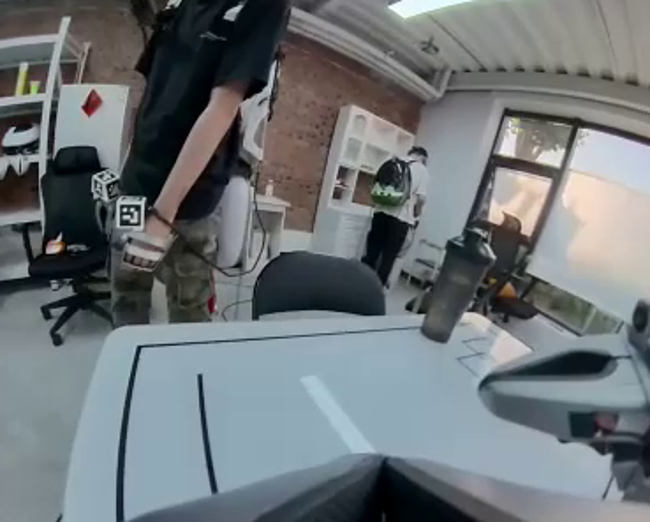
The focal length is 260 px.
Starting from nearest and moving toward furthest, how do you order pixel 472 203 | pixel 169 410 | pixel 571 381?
pixel 571 381
pixel 169 410
pixel 472 203

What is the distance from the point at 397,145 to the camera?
3349 mm

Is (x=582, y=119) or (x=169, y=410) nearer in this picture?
(x=169, y=410)

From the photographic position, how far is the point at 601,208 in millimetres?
1872

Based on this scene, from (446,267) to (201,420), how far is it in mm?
428

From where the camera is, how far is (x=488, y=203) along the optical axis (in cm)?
303.4

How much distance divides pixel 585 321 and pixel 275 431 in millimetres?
3198

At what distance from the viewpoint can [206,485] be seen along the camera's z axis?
0.538 ft

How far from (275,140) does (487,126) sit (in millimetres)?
2422

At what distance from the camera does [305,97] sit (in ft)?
9.61

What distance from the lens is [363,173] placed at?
346.7 cm

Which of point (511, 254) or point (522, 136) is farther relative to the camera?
point (522, 136)

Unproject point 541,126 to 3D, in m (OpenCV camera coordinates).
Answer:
(2.402, -1.755, 2.458)

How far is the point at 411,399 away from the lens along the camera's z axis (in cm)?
30.0

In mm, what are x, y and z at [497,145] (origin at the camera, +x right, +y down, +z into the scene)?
(2072, -1572, 2914)

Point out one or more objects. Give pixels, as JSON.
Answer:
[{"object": "pale ribbed ceiling", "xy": [633, 52]}, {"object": "large window", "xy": [633, 228]}]

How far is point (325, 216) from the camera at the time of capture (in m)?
3.22

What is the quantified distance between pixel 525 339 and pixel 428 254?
152.7 cm
